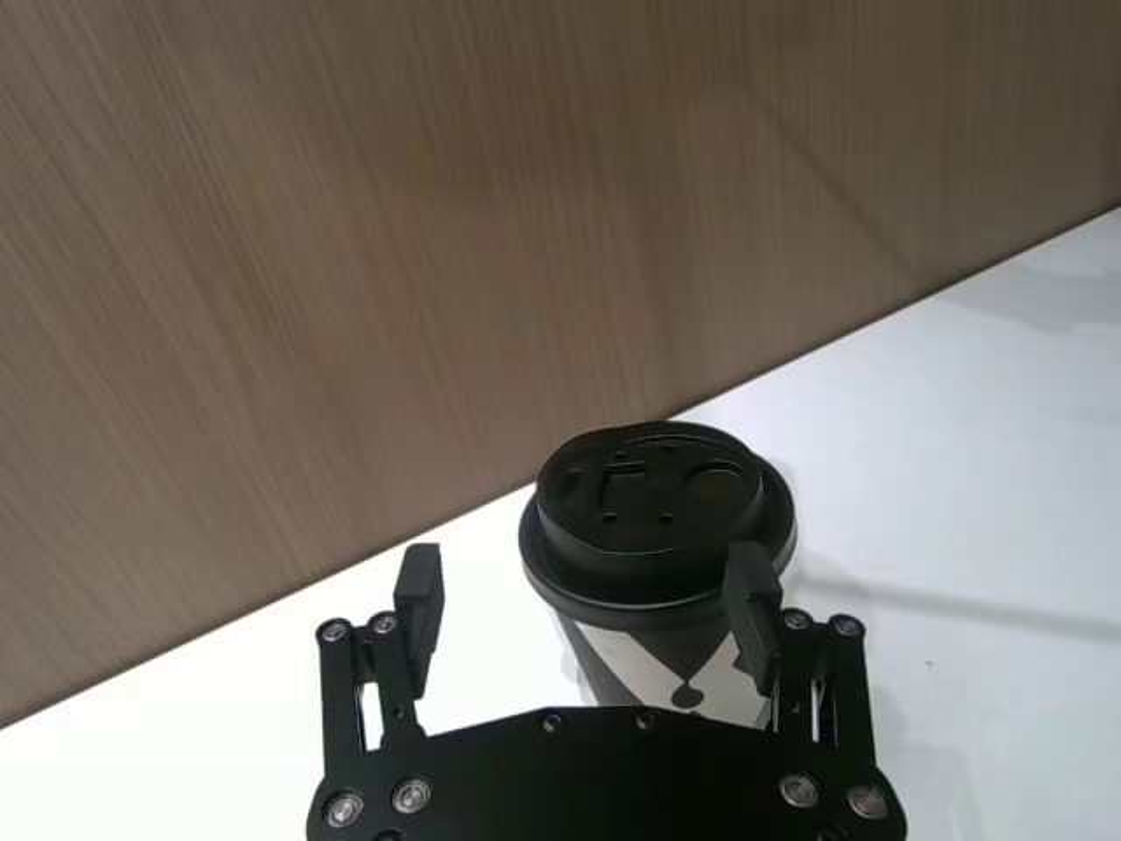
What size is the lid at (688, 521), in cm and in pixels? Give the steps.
Actual span ≈ 7.9 cm
Opposite edges: (521, 533), (792, 515)
Span in pixels = √((792 − 521)² + (533 − 515)²) = 272 px
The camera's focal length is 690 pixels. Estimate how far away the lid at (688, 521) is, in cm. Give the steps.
Depth = focal length × actual span ÷ span in pixels = 690 × 7.9 ÷ 272 = 20.0 cm
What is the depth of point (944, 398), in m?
0.383
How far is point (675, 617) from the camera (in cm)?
18.2
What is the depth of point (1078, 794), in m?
0.199
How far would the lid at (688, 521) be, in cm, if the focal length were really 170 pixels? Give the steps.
Depth = focal length × actual span ÷ span in pixels = 170 × 7.9 ÷ 272 = 4.9 cm
